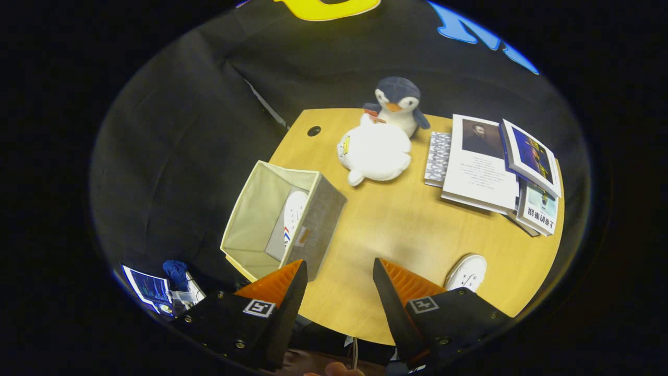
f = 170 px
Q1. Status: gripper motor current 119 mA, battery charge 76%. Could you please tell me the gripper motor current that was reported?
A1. The reported gripper motor current is 119 mA.

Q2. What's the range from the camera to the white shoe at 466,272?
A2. 0.243 m

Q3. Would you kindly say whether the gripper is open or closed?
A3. The gripper is open.

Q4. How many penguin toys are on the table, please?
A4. There is one penguin toy on the table.

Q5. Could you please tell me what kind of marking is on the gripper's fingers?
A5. Black-and-white square markers

